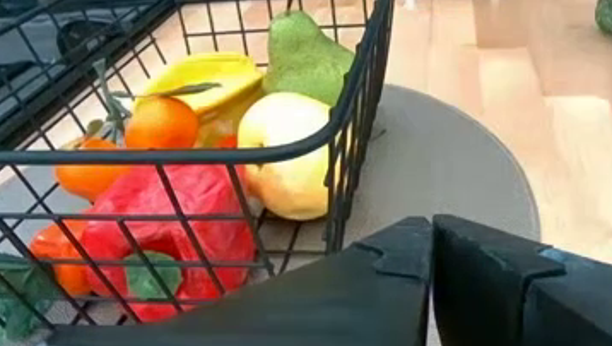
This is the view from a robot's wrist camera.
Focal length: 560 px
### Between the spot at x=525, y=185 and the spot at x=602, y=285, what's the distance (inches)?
11.6in.

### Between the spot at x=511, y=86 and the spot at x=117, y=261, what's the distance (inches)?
13.2in.

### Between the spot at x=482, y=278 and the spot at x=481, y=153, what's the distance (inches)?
12.3in.

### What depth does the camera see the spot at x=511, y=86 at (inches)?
17.5in.

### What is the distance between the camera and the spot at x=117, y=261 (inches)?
10.2in.

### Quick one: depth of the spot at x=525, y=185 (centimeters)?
33.6cm.

